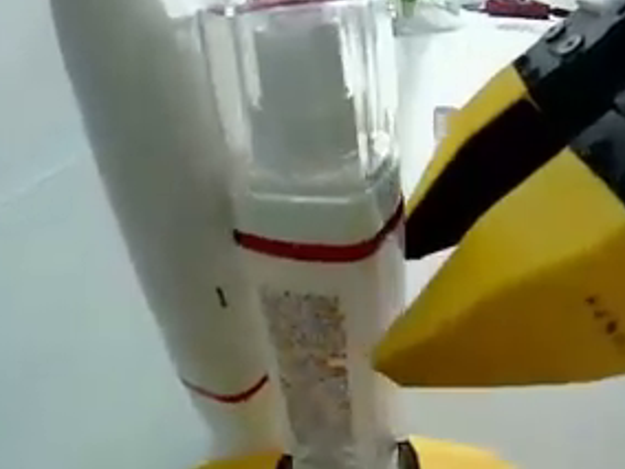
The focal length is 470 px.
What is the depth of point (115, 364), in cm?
16.5
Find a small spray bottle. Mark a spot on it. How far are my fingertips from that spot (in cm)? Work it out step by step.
Where the fingertips would meet: at (313, 411), depth ≈ 12.4 cm
Small spray bottle: at (302, 53), depth ≈ 6.1 cm
Ahead = object depth - fingertip depth = 6.1 - 12.4 = -6.3 cm
Right of the fingertips ≈ 0.0 cm
Down from the fingertips ≈ -7.5 cm
Straight-line distance = √(ahead² + right² + down²) = √((-6.3)² + 0.0² + (-7.5)²) = 9.8 cm
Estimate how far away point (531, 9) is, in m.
1.18
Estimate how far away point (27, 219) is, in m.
0.29
